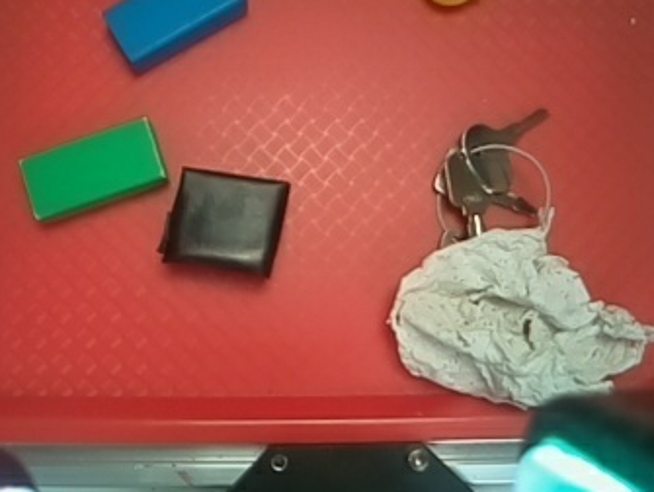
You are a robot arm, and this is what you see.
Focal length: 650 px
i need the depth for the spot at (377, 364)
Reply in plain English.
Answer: The spot at (377, 364) appears at a camera distance of 28.9 centimeters.
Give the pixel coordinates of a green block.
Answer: (94, 170)
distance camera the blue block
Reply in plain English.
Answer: From the viewpoint of this photo, the blue block is 28.9 centimeters away.
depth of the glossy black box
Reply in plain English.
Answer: The picture puts the glossy black box at a depth of 27.0 centimeters.
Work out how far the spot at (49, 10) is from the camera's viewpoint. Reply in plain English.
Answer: Measured from the camera, the spot at (49, 10) is 29.7 centimeters away.
